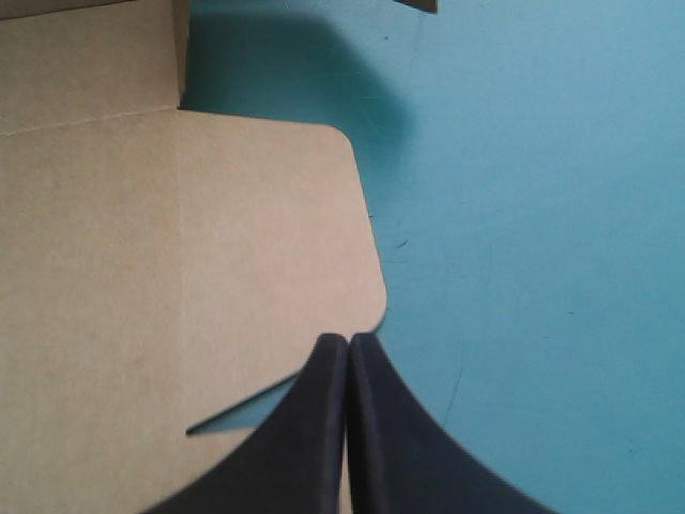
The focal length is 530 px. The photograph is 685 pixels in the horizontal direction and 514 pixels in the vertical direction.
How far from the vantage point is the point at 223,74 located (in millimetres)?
342

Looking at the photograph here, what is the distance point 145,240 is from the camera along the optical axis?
10.68 inches

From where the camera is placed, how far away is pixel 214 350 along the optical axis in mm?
244

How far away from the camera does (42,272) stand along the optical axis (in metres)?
0.260

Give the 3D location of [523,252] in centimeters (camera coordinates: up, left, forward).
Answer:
(-1.0, -9.5, 27.6)

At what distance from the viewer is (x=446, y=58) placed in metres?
0.346

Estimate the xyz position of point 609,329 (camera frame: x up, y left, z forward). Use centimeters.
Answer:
(-4.7, -12.9, 25.6)

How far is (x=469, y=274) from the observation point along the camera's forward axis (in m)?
0.270

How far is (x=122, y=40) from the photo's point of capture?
348mm

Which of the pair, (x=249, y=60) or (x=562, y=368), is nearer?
(x=562, y=368)

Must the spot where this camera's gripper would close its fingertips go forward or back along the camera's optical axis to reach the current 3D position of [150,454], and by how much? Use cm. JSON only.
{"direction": "forward", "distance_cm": 9.8}

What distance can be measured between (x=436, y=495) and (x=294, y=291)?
0.202m

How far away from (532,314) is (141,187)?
0.213 meters

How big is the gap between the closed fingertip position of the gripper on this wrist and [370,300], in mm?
139

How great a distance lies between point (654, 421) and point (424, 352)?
10.3 cm

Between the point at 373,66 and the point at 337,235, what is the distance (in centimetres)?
12.9

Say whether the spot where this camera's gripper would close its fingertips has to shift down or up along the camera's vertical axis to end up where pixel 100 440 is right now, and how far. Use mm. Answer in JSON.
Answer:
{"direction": "down", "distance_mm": 55}

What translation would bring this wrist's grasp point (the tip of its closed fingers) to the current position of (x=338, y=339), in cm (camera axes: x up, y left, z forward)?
(0.9, 0.2, -0.9)

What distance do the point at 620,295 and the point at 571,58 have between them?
165 millimetres

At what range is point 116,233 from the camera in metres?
0.272

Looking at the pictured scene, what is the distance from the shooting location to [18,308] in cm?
25.0

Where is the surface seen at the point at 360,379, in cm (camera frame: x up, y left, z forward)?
(-2.7, -0.3, 9.6)

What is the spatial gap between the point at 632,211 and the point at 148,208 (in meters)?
0.259

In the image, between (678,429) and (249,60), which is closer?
(678,429)
